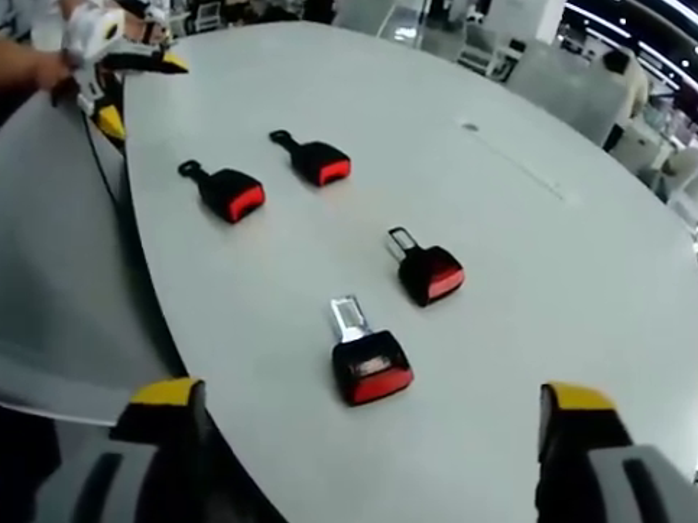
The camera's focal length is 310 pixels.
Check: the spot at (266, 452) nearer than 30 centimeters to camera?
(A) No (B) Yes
B

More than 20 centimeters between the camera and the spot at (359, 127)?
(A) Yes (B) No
A

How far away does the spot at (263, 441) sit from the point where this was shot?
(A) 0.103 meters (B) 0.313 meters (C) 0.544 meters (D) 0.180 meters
D

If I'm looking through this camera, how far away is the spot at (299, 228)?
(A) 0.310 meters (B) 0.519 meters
A

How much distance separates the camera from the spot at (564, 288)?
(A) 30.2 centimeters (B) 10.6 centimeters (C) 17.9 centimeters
A

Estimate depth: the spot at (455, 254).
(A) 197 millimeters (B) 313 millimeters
B

